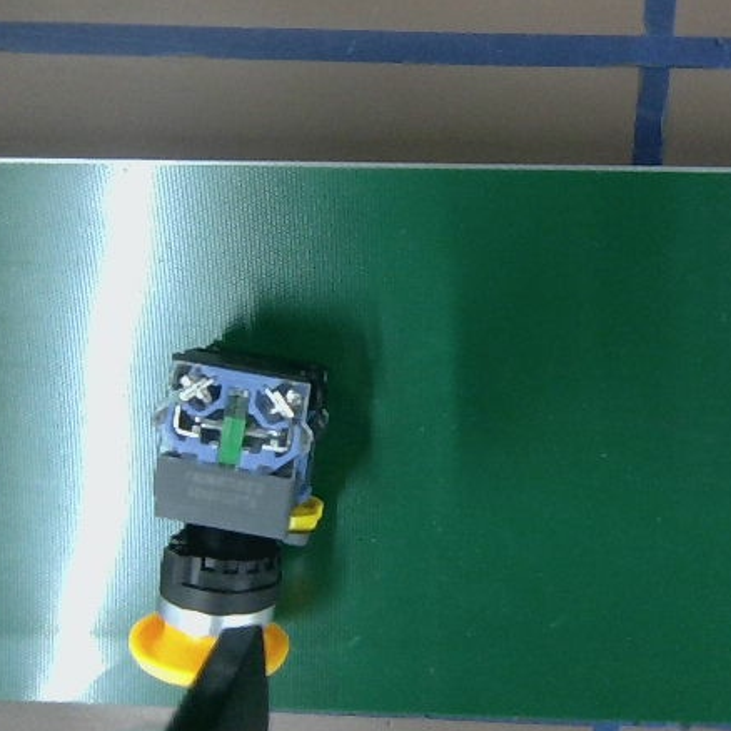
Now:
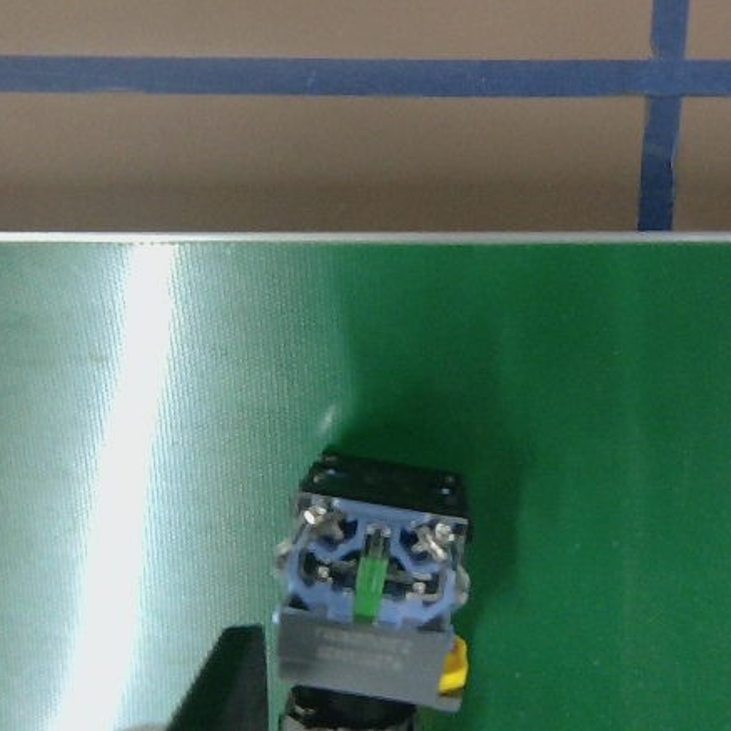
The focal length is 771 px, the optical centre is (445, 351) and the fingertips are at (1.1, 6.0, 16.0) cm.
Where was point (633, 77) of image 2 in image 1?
[628, 50]
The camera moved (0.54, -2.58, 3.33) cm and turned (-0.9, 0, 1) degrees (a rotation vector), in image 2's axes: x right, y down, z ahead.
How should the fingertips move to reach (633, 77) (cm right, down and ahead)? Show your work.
Same point in image 1: (628, 50)
Lens distortion: small
Without the rotation = (628, 50) rotated by (0.9, 0, -1) degrees = (624, 33)
Parallax in y = 33 − 77 = -44 px
Pixels from centre = 33 − 351 = -318 px
Depth = (focal length × move down − pixels from centre × move ahead) / parallax = (771 × (-2.58) − (-318) × 3.33) / (-44) = (-1989.18 − (-1058.94)) / (-44) = -930.24 / (-44) = 21.1 cm
Right of the camera = (x − centre x) × depth / focal length = (633 − 445) × 21.1 / 771 = 5.1 cm
Down from the camera = (y − centre y) × depth / focal length = (77 − 351) × 21.1 / 771 = -7.5 cm
From the fingertips = (right, down, depth) − fingertips = (5.1, -7.5, 21.1) − (1.1, 6.0, 16.0) = (4.0, -13.5, 5.1) cm
If I closed now, would that point be between the fingertips? no
